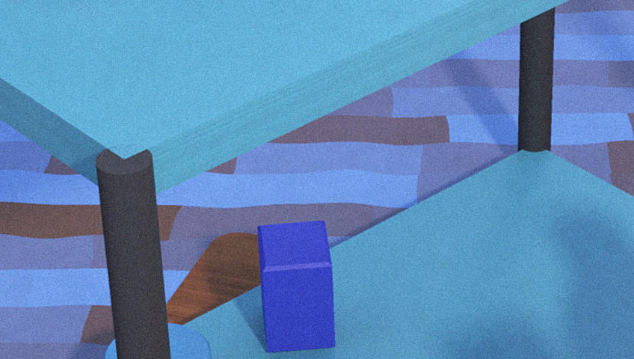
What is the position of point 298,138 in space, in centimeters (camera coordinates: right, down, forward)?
(-0.9, -2.0, 103.0)

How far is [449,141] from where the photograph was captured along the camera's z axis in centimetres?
102.2

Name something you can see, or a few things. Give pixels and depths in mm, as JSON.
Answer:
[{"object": "block", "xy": [296, 286], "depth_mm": 840}]

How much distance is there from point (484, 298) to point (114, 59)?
0.308m

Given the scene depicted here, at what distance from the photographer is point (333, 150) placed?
1019 millimetres

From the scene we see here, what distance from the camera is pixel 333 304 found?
0.846m

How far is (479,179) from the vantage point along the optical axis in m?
0.963

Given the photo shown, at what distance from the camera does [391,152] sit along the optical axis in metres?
1.016

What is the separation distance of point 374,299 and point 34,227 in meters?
0.180

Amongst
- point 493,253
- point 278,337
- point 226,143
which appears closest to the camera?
point 226,143

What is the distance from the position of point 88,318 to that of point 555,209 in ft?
0.706

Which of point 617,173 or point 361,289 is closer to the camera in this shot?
point 361,289

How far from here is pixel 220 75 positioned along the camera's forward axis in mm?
610

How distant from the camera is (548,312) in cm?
87.5

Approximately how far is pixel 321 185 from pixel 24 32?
1.220 ft

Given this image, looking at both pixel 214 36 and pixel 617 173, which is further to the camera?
pixel 617 173

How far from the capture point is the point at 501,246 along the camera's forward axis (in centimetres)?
91.7

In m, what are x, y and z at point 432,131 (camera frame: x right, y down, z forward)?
(0.057, -0.024, 1.031)
